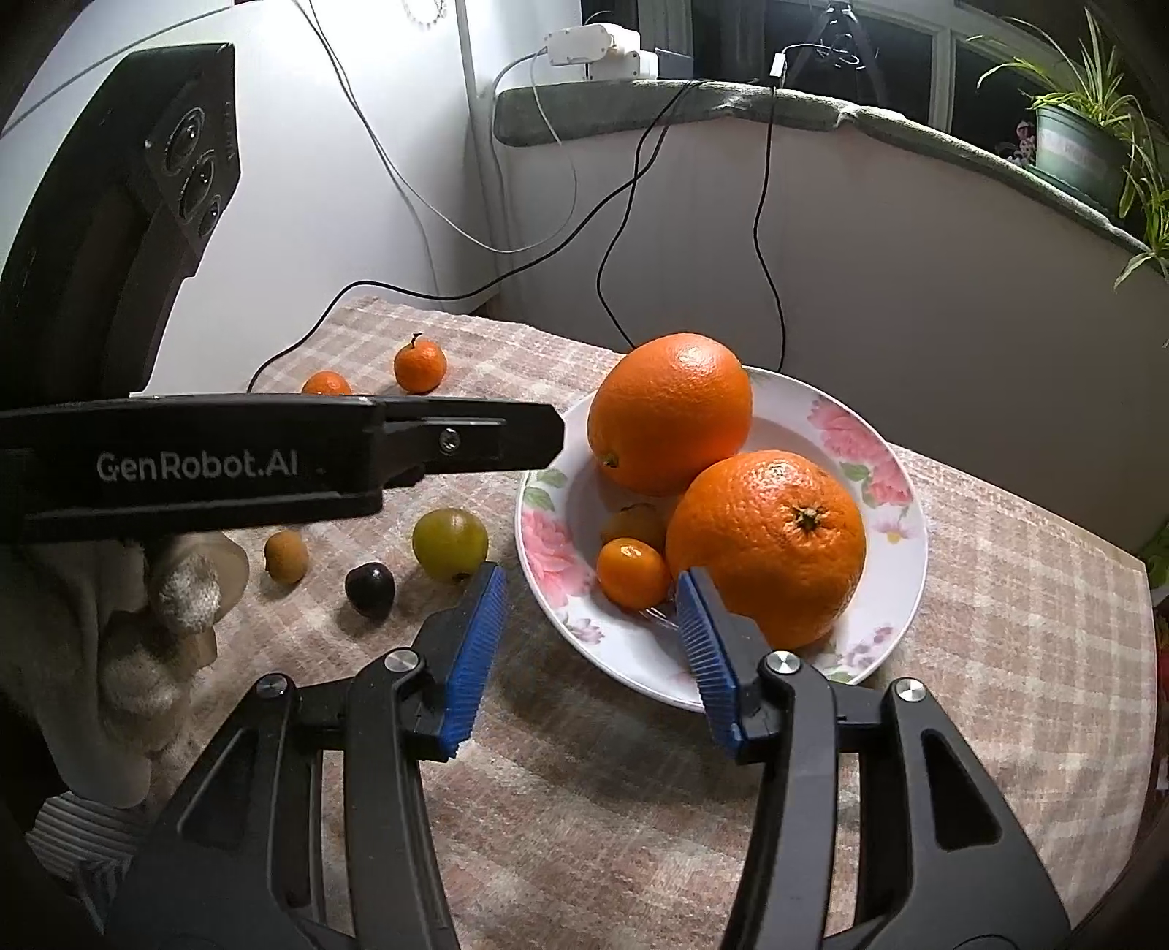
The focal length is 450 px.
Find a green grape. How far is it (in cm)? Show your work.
Position in the image: (448, 539)
Edges: (450, 508), (450, 581)
Apparent size = 581 - 508 = 73 px
Actual size ≈ 3.1 cm
Depth = focal length · actual size / apparent size = 450 · 3.1 / 73 = 19.1 cm
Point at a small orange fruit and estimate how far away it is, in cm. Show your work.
Position in the image: (630, 572)
Edges: (625, 607), (641, 541)
Apparent size = √((641 - 625)² + (607 - 541)²) = 68 px
Actual size ≈ 2.5 cm
Depth = focal length · actual size / apparent size = 450 · 2.5 / 68 = 16.5 cm
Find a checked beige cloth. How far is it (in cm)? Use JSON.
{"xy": [590, 816], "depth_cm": 12.2}
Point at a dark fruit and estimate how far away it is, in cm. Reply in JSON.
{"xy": [371, 585], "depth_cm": 17.6}
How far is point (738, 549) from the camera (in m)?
0.131
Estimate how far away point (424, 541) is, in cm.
18.1
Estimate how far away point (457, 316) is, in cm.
36.6
